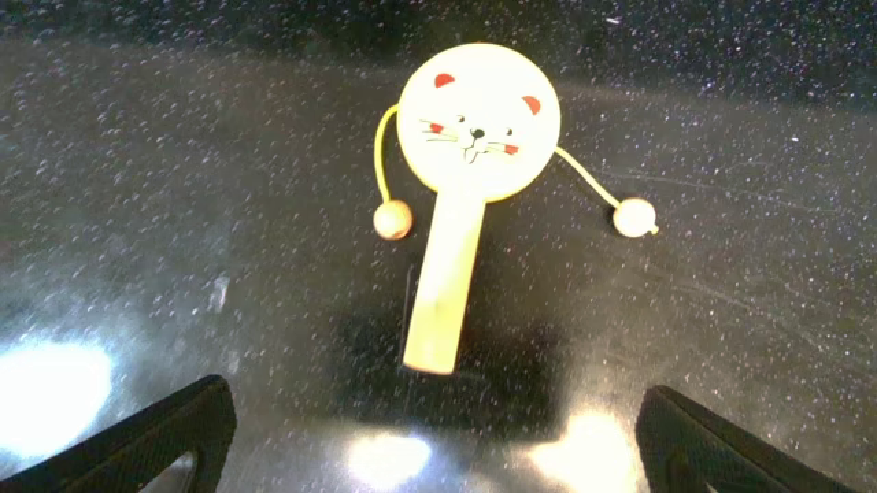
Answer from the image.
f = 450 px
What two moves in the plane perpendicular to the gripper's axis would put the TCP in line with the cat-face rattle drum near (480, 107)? right: 1.1 centimetres, then up: 4.9 centimetres
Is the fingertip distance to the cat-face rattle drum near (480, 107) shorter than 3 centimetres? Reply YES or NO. NO
